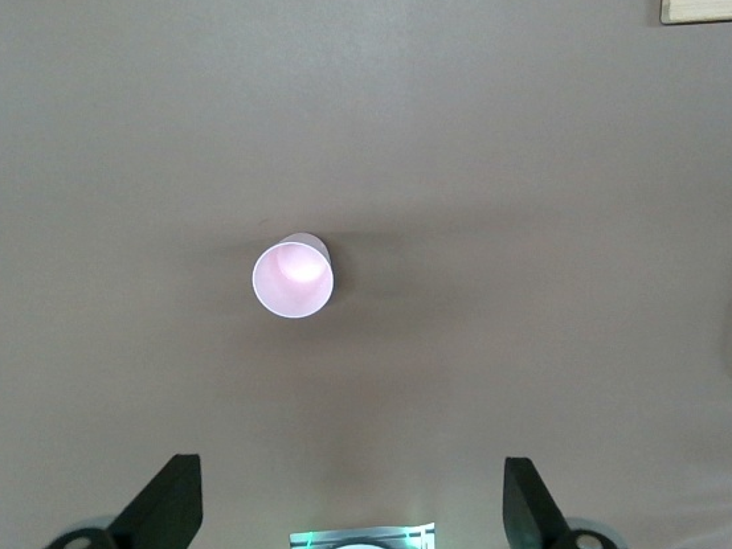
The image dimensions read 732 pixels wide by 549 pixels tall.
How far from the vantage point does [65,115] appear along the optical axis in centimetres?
52.1

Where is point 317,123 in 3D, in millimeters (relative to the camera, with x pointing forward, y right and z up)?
(526, -50, 154)

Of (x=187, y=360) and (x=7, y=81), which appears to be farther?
(x=187, y=360)

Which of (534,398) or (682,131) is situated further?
(534,398)

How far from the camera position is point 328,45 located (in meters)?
0.504

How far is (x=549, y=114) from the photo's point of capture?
526 mm

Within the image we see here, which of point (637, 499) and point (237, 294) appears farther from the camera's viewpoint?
point (637, 499)

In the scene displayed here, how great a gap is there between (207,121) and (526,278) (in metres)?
0.384

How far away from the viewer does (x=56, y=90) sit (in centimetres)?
51.3

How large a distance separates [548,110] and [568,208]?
0.108 meters

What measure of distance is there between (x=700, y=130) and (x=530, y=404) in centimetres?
36.7

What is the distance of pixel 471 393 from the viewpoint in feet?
2.052

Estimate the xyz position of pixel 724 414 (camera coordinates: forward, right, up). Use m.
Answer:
(0.641, 0.466, -0.183)

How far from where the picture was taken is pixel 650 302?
59.2 cm

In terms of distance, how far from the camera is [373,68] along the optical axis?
1.675 feet

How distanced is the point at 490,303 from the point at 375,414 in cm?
19.7

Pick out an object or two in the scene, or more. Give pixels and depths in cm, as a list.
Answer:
- pink cup (291, 277): 55.6 cm

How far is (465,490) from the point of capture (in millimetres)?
670
